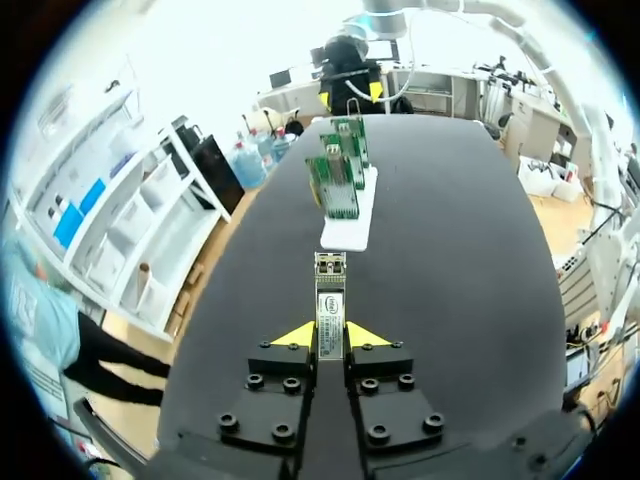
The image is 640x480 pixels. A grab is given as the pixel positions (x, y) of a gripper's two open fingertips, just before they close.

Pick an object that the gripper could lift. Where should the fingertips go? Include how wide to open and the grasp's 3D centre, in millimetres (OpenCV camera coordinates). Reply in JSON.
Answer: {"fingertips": [[307, 171], [356, 176]], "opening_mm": 81, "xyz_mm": [1, -100, 286]}

